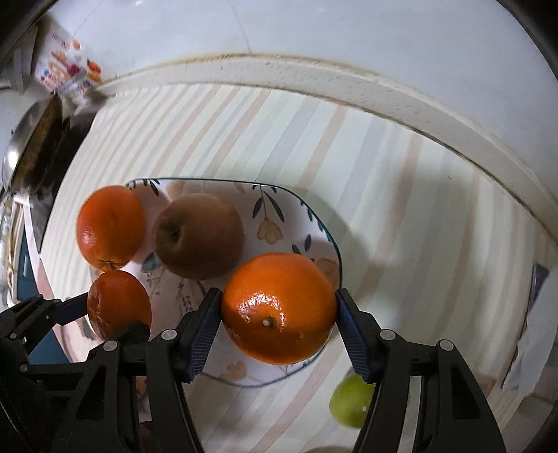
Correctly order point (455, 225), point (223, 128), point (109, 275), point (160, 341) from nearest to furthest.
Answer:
point (160, 341) → point (109, 275) → point (455, 225) → point (223, 128)

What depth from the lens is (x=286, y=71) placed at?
184 mm

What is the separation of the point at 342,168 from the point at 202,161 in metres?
0.144

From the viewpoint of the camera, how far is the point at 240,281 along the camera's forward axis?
0.104m

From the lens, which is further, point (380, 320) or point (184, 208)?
point (380, 320)

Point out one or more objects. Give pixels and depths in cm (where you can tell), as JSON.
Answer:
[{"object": "green fruit", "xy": [352, 404], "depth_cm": 10.2}, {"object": "orange", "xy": [118, 301], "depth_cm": 11.5}, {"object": "reddish-brown apple", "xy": [198, 237], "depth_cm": 12.3}, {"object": "patterned plate", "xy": [303, 216], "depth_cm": 15.2}, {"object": "printed carton", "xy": [66, 70]}]

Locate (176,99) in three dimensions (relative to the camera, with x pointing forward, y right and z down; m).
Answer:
(0.252, -0.153, -0.209)

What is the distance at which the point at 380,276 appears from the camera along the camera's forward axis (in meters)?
0.156

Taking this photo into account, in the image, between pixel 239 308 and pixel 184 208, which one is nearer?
pixel 239 308

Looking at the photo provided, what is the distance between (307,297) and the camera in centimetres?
9.6

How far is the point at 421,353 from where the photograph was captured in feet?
0.200

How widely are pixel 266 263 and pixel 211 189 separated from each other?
100 millimetres

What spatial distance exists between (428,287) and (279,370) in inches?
5.38

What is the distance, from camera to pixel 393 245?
158mm

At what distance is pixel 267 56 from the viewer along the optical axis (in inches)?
6.99

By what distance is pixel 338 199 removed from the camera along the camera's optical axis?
17.5 centimetres

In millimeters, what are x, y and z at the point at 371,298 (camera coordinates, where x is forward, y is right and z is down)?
(154, 74, 49)

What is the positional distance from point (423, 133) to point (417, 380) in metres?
0.242
